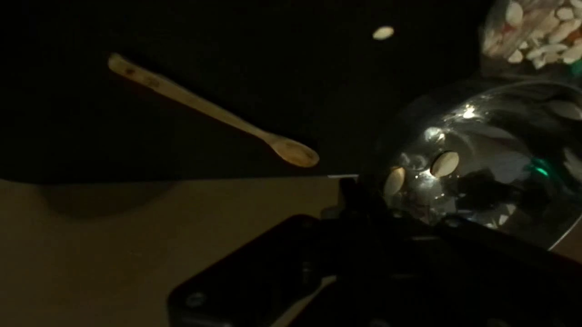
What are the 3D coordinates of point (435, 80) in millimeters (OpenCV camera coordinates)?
(163, -97, 383)

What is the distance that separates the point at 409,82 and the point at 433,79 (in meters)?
0.03

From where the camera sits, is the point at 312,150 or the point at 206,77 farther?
the point at 312,150

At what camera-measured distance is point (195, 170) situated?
535mm

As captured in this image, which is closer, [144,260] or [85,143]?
[85,143]

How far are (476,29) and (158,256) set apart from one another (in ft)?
1.71

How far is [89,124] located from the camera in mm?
414

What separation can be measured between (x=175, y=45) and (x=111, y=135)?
7.42 inches

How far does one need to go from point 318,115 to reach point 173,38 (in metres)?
0.19

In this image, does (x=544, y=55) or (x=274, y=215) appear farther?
(x=274, y=215)

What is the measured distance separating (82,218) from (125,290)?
136mm

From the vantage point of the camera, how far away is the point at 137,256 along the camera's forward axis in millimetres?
524

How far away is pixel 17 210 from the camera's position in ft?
1.73

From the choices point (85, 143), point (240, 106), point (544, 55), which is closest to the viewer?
point (544, 55)

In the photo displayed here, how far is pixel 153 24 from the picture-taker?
295 millimetres

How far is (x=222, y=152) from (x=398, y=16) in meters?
0.30

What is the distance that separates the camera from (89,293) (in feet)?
1.64

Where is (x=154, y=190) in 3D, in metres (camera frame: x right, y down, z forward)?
(-0.234, 0.043, 0.563)

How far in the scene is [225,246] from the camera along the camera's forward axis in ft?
1.79

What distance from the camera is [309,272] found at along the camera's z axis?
123 mm

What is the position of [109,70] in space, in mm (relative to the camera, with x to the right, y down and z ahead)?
(-186, -95, 338)

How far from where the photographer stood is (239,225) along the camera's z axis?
0.57 m

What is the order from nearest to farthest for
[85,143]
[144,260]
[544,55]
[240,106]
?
[544,55] → [240,106] → [85,143] → [144,260]
